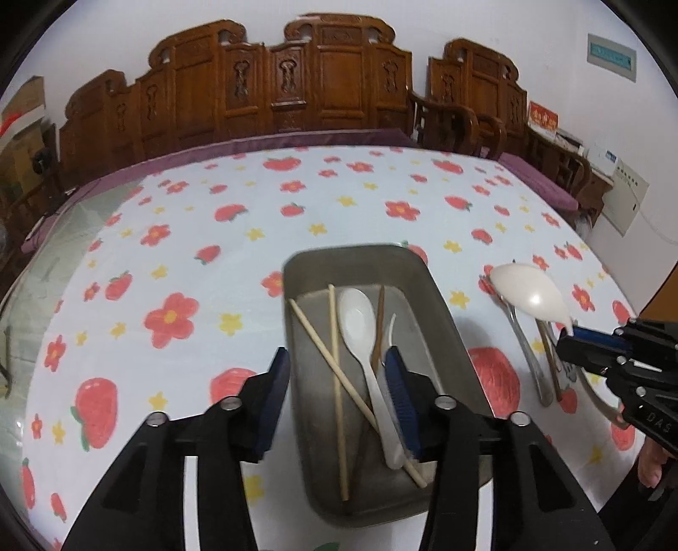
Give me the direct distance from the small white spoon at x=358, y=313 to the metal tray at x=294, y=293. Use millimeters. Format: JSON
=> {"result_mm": 63}
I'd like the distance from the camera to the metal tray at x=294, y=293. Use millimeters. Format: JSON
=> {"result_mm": 243}
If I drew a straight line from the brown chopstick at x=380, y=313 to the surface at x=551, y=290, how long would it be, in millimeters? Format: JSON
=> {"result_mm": 153}
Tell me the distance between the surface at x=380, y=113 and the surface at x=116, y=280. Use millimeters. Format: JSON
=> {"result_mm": 1237}
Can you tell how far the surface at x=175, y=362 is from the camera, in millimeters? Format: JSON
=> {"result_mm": 201}
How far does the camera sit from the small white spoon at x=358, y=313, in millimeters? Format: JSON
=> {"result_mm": 228}
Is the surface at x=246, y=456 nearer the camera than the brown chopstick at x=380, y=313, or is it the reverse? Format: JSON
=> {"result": "surface at x=246, y=456"}
